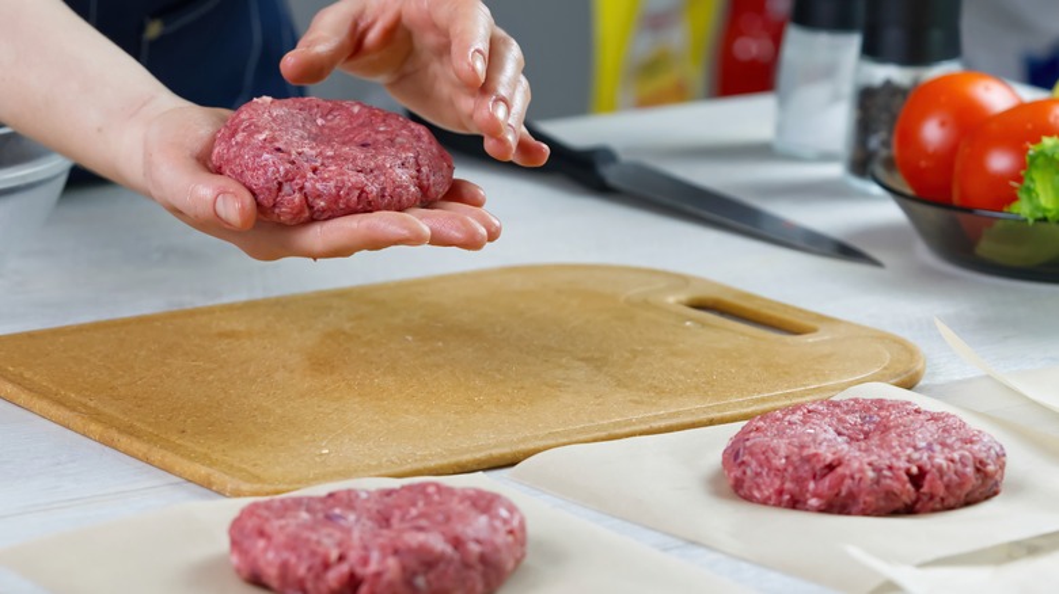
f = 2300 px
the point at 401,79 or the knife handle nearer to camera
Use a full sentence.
The point at 401,79 and the knife handle differ in depth, and the closer of them is the point at 401,79.
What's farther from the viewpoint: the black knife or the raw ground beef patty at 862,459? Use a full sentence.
Of the black knife and the raw ground beef patty at 862,459, the one farther from the camera is the black knife.
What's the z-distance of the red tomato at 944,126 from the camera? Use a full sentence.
In this image, the depth of the red tomato at 944,126 is roughly 115.1 centimetres.
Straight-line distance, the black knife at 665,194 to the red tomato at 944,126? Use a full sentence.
Between the black knife at 665,194 and the red tomato at 944,126, the distance is 16.4 centimetres.
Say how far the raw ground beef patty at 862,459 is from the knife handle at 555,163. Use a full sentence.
The estimated distance from the knife handle at 555,163 to the raw ground beef patty at 862,459 is 50.7 centimetres.
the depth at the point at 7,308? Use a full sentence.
From the lens, the point at 7,308 is about 105.9 centimetres away.
